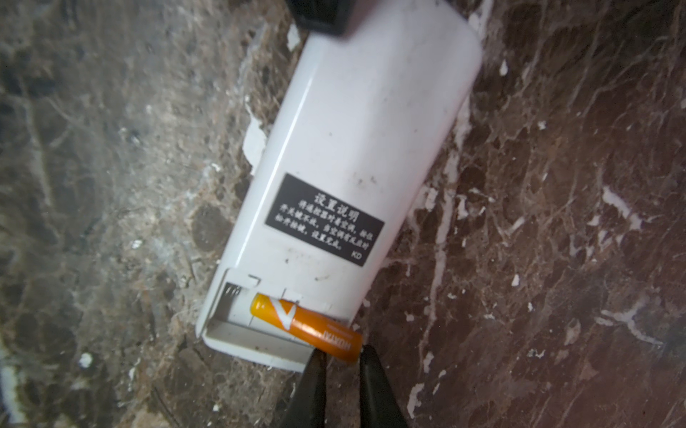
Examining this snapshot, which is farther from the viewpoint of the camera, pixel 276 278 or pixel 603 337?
pixel 603 337

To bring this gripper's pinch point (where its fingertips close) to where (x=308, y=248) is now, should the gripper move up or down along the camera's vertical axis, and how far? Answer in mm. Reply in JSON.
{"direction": "up", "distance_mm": 42}

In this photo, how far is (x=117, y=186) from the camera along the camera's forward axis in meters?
0.082

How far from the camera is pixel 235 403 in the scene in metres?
0.109

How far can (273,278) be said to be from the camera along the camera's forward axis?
8.1cm

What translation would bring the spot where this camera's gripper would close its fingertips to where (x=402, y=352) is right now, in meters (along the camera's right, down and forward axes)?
(0.032, 0.011, 0.026)

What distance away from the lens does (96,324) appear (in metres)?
0.090

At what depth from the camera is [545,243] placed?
0.406 ft

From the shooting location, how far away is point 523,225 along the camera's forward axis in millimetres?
119

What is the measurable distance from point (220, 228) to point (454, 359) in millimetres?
131

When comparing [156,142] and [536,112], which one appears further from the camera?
[536,112]

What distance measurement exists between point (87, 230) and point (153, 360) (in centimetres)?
5.3

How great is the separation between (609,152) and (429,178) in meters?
0.098

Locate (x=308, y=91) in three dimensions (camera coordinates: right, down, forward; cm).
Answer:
(-0.9, -3.5, 6.9)

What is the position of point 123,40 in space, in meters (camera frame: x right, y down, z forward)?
(-0.067, -0.053, 0.074)

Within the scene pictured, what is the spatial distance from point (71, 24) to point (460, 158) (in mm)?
139

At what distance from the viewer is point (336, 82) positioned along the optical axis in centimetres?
7.0

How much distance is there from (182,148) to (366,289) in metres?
0.081

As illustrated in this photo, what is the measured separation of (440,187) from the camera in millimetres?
105

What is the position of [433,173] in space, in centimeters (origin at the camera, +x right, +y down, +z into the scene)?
(4.0, -1.9, 10.4)

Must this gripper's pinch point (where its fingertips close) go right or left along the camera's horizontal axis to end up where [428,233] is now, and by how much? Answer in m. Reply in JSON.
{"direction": "right", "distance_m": 0.042}

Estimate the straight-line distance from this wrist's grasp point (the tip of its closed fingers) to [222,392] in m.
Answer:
0.056

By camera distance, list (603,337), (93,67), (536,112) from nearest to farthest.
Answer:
(93,67) < (536,112) < (603,337)

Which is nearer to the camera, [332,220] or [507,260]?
[332,220]

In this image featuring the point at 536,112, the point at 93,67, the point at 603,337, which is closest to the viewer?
the point at 93,67

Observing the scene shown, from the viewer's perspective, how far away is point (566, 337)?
0.466 feet

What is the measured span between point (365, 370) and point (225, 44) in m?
0.109
